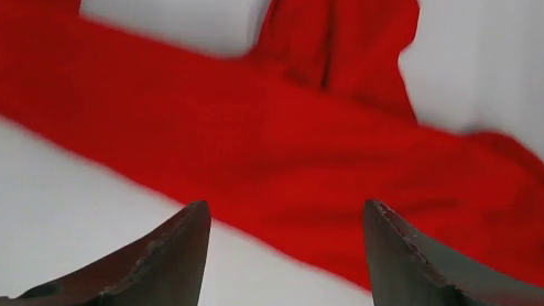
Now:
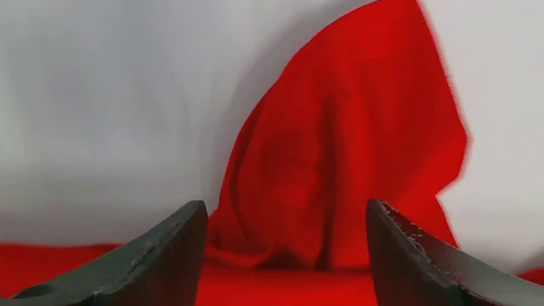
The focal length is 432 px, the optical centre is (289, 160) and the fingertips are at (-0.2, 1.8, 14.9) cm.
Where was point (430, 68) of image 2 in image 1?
out of view
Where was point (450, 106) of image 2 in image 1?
out of view
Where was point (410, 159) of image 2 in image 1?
[381, 24]
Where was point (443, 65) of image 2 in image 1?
out of view
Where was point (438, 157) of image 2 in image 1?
[400, 25]
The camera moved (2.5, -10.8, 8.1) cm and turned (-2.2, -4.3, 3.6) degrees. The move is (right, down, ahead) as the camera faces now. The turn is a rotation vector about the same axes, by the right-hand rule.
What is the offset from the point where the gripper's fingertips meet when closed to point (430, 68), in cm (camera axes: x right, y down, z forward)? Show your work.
Same point in image 1: out of view, so can't triangulate
Depth ~ 17.9 cm
Right of the camera = (x - centre x) * depth / focal length = (430 - 289) * 17.9 / 432 = 5.8 cm
Down from the camera = (y - centre y) * depth / focal length = (68 - 160) * 17.9 / 432 = -3.8 cm
Offset = (right, down, depth) - fingertips = (5.8, -3.8, 17.9) - (-0.2, 1.8, 14.9) = (6.0, -5.6, 3.0) cm
Would the fingertips close on that exact spot? no
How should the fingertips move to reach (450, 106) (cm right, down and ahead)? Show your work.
Same point in image 1: out of view, so can't triangulate
Depth ~ 18.3 cm
Right of the camera = (x - centre x) * depth / focal length = (450 - 289) * 18.3 / 432 = 6.8 cm
Down from the camera = (y - centre y) * depth / focal length = (106 - 160) * 18.3 / 432 = -2.3 cm
Offset = (right, down, depth) - fingertips = (6.8, -2.3, 18.3) - (-0.2, 1.8, 14.9) = (7.0, -4.1, 3.4) cm
Would the fingertips close on that exact spot? no
